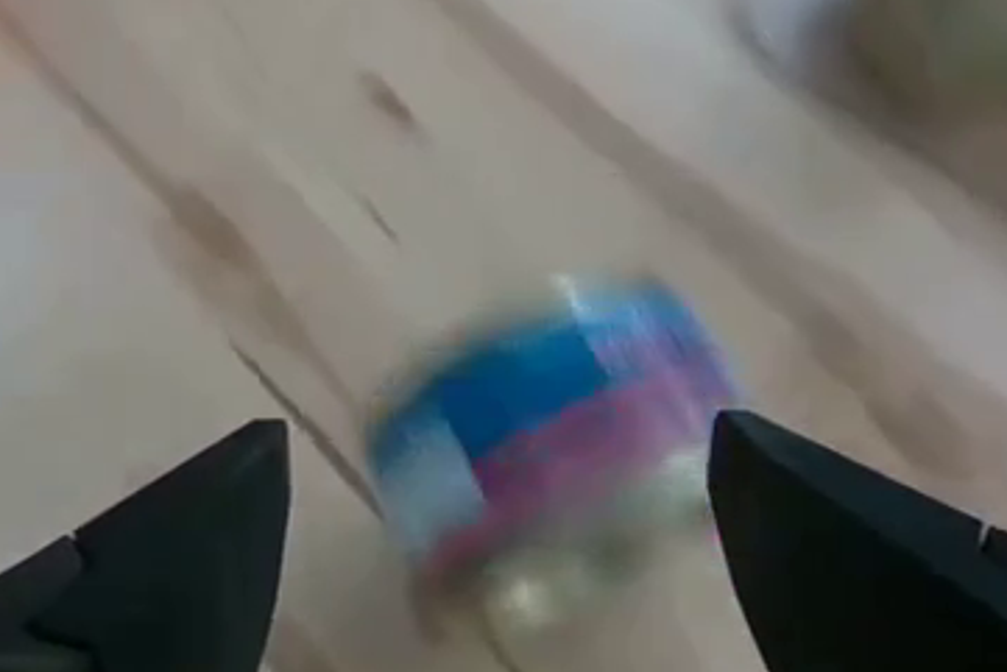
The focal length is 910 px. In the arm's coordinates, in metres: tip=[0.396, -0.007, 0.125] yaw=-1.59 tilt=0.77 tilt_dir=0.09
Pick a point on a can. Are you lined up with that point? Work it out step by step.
Can: at (550, 444)
Where the gripper would land, going straight down: (526, 533)
Offset right in the image ~ 0.005 m
Offset up in the image ~ 0.014 m
Image right, in the arm's axes = (cos(yaw), sin(yaw)) = (cos(-1.59), sin(-1.59)) = (-0.019, -1.000)
Image up, in the arm's axes = (-sin(yaw), cos(yaw)) = (1.000, -0.019)
Move = offset right * image right + offset up * image up = 0.005 * (-0.019, -1.000) + 0.014 * (1.000, -0.019) = (0.014, -0.005) m
Target = tip + move = (0.396, -0.007) + (0.014, -0.005) = (0.410, -0.012) m
Distance to move = sqrt(0.014**2 + (-0.005)**2) = 0.015 m
Lined up (within 0.02 m)? 0.015 < 0.02, so yes
